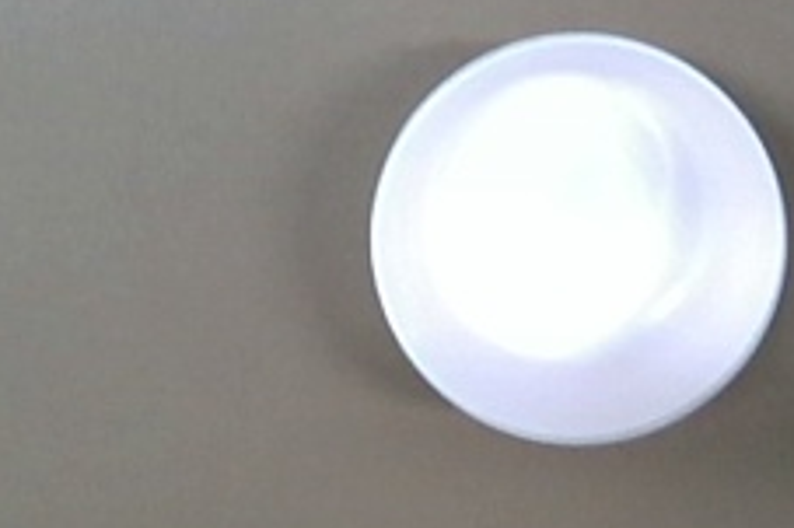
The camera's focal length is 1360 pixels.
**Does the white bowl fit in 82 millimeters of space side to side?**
no

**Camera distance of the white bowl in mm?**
428 millimeters

